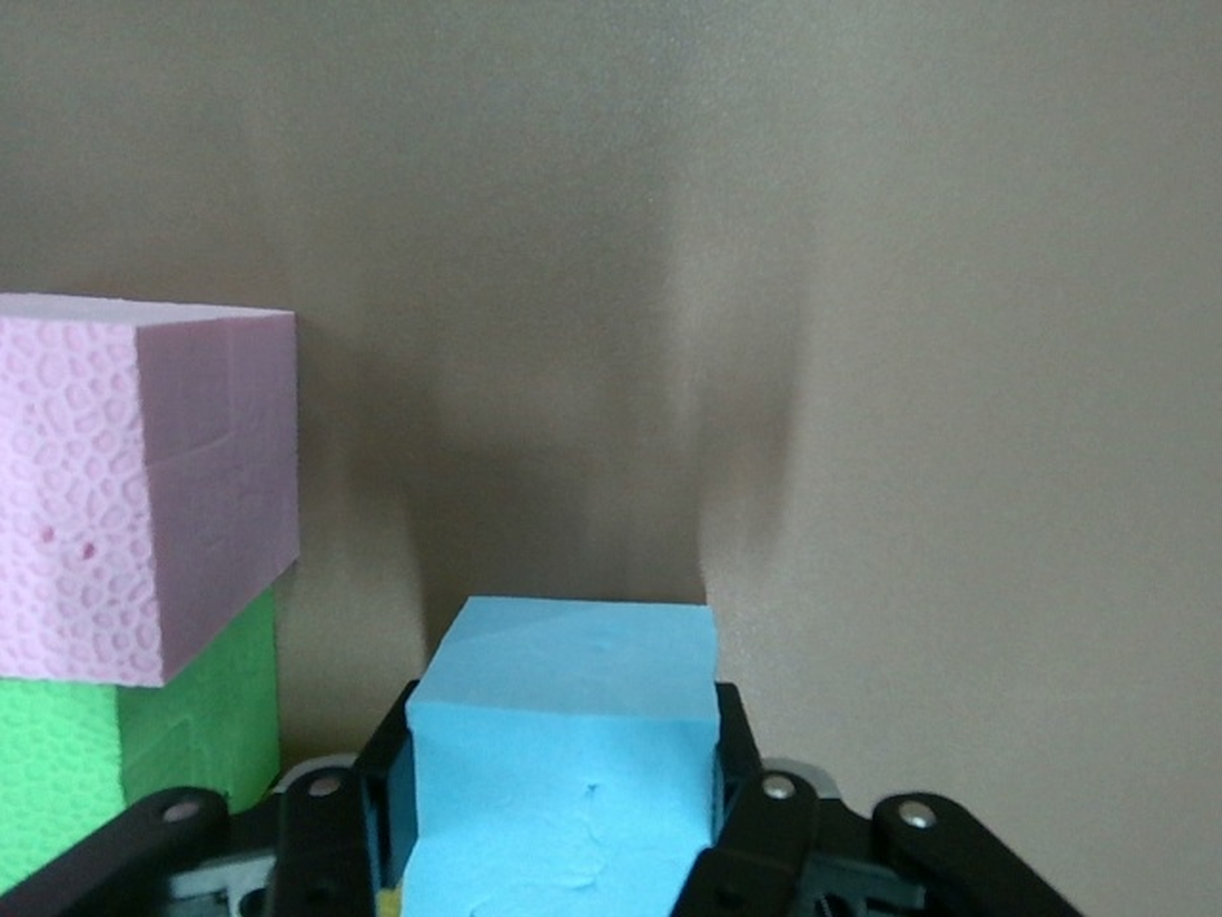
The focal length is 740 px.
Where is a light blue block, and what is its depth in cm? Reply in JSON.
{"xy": [562, 717], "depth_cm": 13.1}
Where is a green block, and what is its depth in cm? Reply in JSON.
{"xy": [86, 749], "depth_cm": 12.5}
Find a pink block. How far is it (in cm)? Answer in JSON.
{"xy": [149, 411], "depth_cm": 11.6}
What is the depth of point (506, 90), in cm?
15.8
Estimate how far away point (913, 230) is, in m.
0.17
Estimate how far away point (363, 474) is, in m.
0.18
